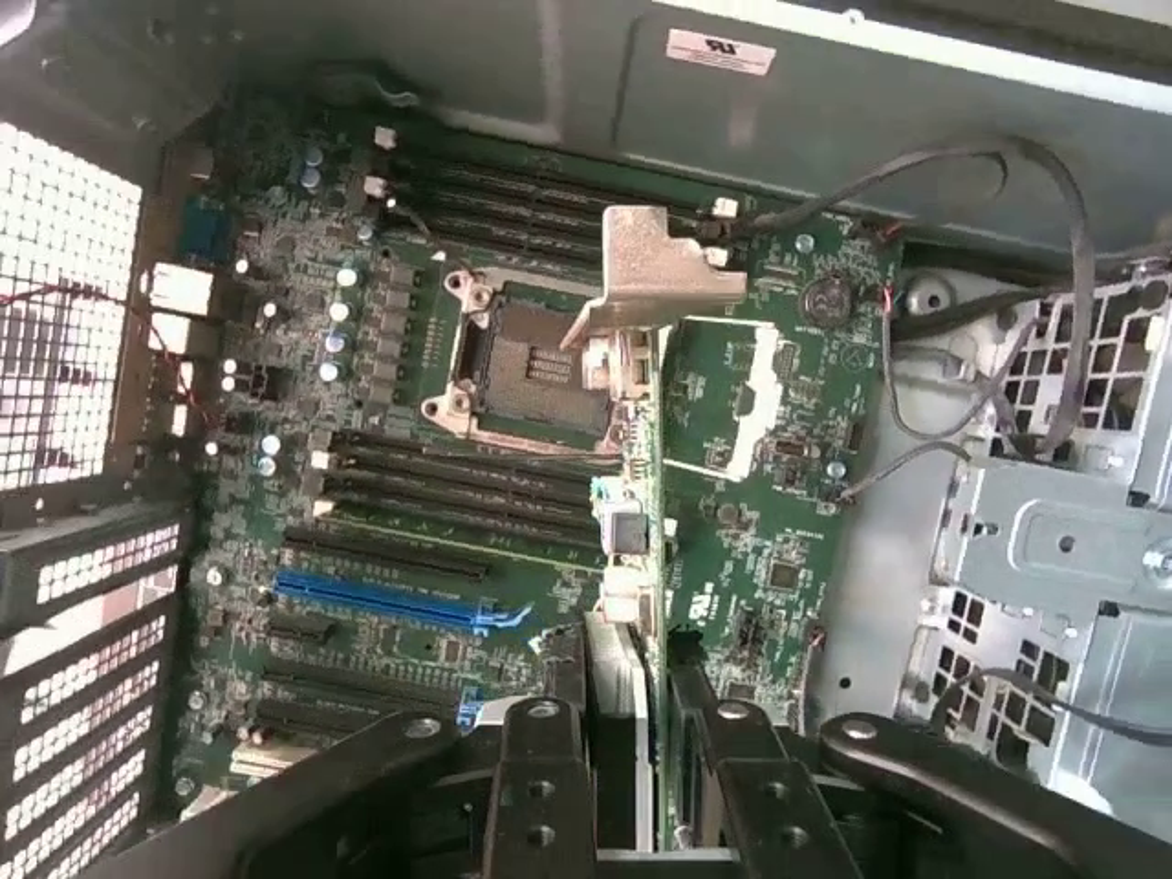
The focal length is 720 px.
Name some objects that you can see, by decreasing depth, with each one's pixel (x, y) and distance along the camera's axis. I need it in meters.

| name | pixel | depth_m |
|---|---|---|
| black cable | [940, 323] | 0.332 |
| green computer motherboard | [405, 456] | 0.317 |
| black cable | [991, 387] | 0.307 |
| black cable | [1154, 737] | 0.252 |
| black cable | [1066, 418] | 0.247 |

